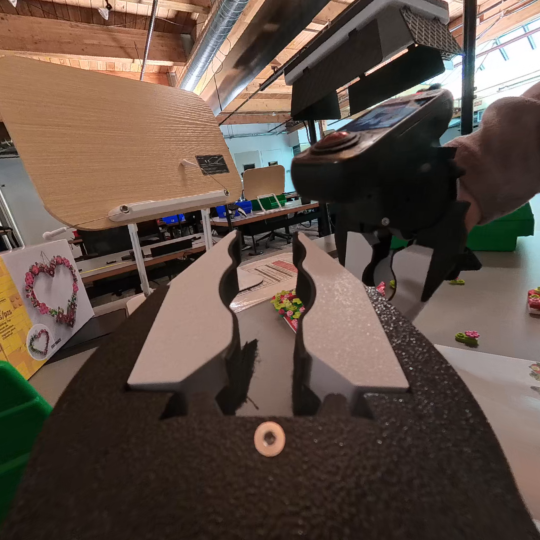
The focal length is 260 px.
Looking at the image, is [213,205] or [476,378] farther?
[213,205]

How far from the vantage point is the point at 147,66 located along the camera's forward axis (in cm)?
441.7

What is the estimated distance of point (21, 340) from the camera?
0.293 m

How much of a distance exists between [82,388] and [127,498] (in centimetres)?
3.0

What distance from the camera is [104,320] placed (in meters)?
0.426

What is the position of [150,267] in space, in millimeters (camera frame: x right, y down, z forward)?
(-758, -25, 1627)

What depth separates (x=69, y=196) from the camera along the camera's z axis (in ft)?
1.050

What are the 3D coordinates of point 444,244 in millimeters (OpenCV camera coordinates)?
(114, -18, 169)

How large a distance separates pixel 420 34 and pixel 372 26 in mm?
77

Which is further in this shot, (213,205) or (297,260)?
(213,205)

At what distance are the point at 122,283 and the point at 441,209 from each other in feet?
5.729

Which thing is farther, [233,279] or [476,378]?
[476,378]

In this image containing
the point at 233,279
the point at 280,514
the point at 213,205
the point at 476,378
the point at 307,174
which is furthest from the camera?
the point at 213,205

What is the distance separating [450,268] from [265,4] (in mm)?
3775

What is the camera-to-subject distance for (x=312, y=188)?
5.06 inches

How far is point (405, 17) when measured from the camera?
1.267 ft

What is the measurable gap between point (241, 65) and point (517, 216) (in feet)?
13.255

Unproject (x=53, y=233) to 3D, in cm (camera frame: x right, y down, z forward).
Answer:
(-26.3, -4.6, 30.9)

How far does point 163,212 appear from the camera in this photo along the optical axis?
402 millimetres

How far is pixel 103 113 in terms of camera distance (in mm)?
372

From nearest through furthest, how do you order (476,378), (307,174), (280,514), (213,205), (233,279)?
(280,514), (233,279), (307,174), (476,378), (213,205)

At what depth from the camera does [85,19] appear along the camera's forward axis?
316.3 cm

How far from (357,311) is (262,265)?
1.605 feet
